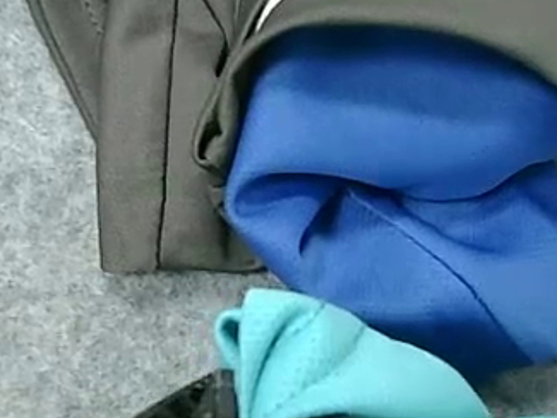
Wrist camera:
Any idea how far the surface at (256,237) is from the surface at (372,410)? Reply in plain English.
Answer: About 0.055 m, straight-line.
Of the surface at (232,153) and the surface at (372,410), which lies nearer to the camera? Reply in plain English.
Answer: It's the surface at (372,410).
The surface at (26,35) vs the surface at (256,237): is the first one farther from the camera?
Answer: yes
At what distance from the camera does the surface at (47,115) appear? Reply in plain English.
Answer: Maybe 0.208 m.
